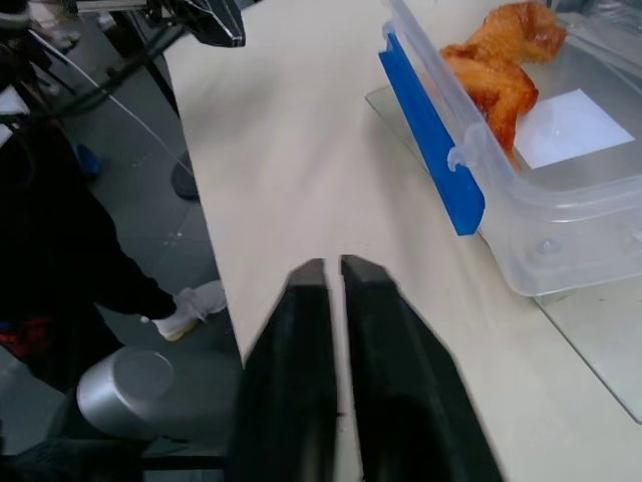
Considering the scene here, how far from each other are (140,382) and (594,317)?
1.201 ft

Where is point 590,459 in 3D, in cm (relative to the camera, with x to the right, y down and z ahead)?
(10.6, 8.5, 15.1)

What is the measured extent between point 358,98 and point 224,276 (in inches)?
7.50

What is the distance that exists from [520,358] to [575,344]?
0.025 m

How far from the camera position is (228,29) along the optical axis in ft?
0.858

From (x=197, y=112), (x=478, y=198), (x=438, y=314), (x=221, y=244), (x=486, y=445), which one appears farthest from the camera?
(x=197, y=112)

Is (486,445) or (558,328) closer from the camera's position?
(486,445)

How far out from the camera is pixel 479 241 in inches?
8.77

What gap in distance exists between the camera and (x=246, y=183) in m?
0.318

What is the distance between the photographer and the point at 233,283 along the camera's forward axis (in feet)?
0.846

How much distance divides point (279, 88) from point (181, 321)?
0.725m

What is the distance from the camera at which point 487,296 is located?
0.205 m

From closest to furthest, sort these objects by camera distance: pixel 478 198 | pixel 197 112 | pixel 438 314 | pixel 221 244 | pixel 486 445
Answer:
1. pixel 486 445
2. pixel 478 198
3. pixel 438 314
4. pixel 221 244
5. pixel 197 112

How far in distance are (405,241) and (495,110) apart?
0.089 meters

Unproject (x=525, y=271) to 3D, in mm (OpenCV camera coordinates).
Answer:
(98, 15, 183)

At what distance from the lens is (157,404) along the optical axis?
37.5 cm

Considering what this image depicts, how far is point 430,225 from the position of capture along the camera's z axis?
239mm

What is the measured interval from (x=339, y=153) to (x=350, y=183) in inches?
1.40

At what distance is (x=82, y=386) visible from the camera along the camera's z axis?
371mm

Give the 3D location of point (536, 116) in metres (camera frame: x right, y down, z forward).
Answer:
(0.140, -0.078, 0.248)

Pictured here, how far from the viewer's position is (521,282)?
0.603 ft

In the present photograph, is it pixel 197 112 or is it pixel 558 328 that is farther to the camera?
pixel 197 112

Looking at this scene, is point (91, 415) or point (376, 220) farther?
point (91, 415)
